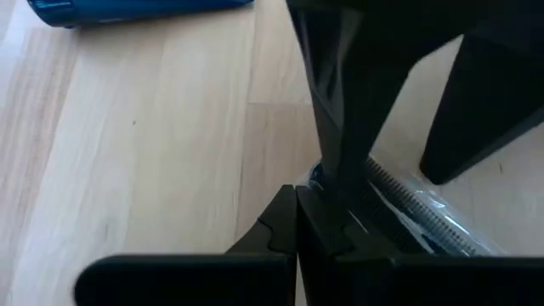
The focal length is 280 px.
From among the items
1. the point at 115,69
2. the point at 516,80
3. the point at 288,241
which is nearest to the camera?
the point at 288,241

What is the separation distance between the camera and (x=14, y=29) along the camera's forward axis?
0.156 metres

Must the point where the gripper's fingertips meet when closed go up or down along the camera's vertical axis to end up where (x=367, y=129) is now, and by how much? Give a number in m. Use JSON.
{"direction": "up", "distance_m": 0.024}

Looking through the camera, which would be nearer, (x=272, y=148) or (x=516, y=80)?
(x=516, y=80)

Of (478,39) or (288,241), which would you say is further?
(478,39)

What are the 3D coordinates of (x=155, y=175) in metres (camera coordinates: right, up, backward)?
(-0.052, -0.011, -0.125)

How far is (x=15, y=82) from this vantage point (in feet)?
0.479

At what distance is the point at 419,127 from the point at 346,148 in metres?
0.056

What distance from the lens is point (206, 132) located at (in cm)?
12.8

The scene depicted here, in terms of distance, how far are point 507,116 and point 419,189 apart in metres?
0.039

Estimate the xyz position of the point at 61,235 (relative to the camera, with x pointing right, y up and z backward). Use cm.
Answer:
(-9.3, -3.7, -12.2)

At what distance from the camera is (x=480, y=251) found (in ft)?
0.341

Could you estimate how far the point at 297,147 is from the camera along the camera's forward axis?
0.401 ft

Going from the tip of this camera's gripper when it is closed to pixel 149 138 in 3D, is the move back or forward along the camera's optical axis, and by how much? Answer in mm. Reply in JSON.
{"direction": "forward", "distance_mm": 21}

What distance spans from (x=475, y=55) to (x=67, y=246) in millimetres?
179

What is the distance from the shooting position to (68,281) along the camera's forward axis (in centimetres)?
11.6

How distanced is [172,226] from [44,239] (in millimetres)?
59

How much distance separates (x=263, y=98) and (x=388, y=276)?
4.02 inches

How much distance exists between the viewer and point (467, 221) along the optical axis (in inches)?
4.23

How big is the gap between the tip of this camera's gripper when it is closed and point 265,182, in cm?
1.7

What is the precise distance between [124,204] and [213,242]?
4.5cm

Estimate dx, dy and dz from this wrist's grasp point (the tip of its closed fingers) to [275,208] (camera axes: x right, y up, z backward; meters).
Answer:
(-0.009, 0.001, 0.026)

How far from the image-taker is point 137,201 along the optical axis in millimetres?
123

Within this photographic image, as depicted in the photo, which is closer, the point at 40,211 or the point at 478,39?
the point at 478,39

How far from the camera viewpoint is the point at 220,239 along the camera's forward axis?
11.5 centimetres

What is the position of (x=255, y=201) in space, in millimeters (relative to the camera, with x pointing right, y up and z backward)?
(-7, -21, -118)

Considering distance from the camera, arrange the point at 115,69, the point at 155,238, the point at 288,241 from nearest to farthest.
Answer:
the point at 288,241 < the point at 155,238 < the point at 115,69
